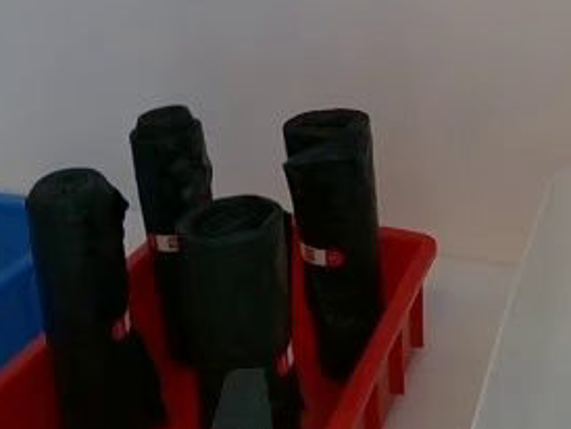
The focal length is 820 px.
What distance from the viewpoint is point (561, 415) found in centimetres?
45.0

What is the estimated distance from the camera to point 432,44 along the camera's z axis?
549 mm

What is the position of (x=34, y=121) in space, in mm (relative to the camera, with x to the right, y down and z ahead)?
(-210, -81, 732)

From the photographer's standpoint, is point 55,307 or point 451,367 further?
point 451,367

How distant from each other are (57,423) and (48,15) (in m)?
0.349

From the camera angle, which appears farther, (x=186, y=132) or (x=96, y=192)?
(x=186, y=132)

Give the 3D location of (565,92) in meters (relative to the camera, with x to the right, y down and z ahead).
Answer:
(0.187, -0.081, 0.525)

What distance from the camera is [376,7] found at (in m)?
0.553

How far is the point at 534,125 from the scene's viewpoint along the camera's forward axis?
547 millimetres

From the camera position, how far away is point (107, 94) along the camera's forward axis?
68.6 centimetres

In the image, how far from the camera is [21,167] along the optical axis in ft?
2.506

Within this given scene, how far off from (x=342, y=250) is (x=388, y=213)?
18.7cm

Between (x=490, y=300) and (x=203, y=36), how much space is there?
28.7cm

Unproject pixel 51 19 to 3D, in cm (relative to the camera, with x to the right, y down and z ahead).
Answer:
(-18.3, -15.5, 67.2)

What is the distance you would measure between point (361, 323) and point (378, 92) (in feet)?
0.615

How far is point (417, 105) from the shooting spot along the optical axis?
1.892 feet

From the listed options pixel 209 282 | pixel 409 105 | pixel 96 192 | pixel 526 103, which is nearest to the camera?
pixel 209 282

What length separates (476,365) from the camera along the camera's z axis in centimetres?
50.6

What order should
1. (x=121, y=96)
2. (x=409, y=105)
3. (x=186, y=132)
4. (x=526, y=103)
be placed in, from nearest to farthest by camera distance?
(x=186, y=132)
(x=526, y=103)
(x=409, y=105)
(x=121, y=96)

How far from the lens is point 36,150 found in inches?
29.44

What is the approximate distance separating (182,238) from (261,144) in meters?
0.309

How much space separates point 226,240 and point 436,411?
203 mm

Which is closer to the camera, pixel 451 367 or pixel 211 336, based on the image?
pixel 211 336
